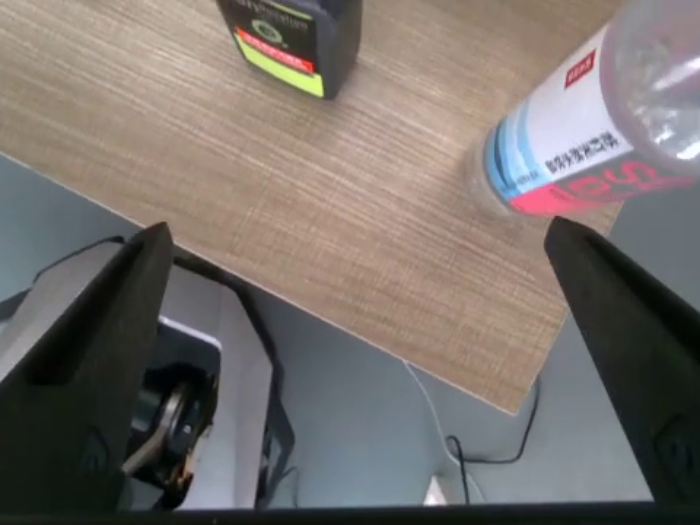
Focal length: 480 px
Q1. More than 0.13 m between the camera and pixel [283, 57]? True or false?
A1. true

